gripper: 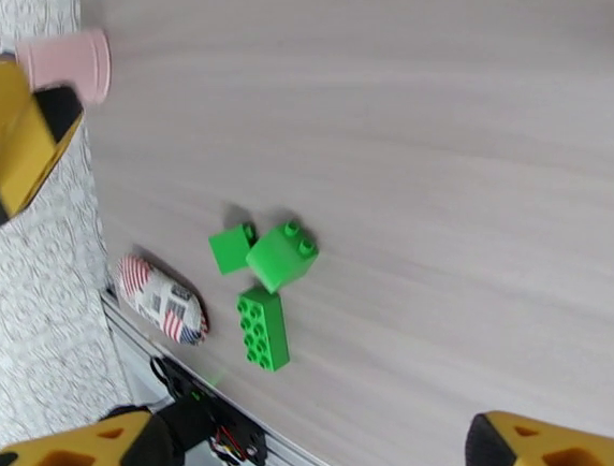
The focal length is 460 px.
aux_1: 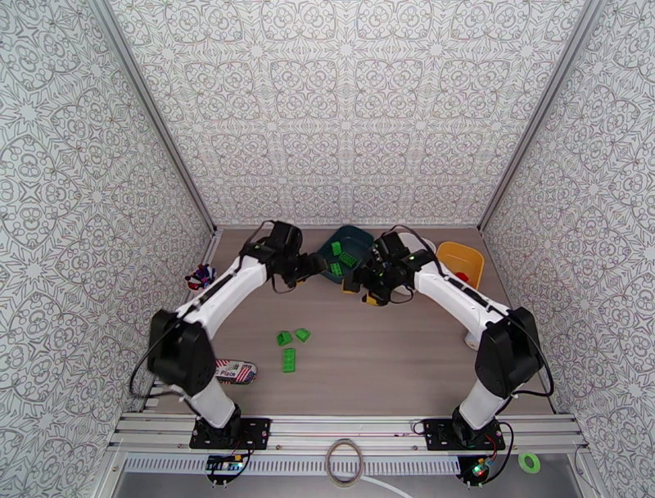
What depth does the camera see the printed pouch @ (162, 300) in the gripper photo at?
approximately 17.6in
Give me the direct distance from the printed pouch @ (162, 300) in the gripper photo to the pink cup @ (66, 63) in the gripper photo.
approximately 10.8in
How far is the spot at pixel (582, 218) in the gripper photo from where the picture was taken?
approximately 7.0in
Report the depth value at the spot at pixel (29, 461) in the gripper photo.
approximately 2.5in
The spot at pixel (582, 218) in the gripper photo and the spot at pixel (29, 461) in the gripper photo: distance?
approximately 8.5in
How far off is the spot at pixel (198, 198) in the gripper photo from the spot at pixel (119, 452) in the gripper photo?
approximately 13.0in
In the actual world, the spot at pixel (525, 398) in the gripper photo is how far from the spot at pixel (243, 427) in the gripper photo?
approximately 12.9in
